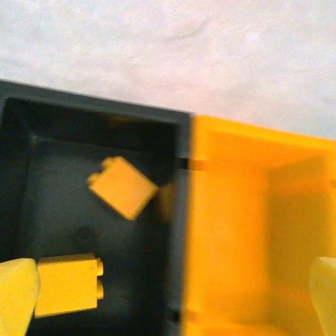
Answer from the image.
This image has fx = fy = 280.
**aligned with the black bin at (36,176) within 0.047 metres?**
No.

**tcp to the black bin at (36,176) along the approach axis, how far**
Around 0.126 metres.

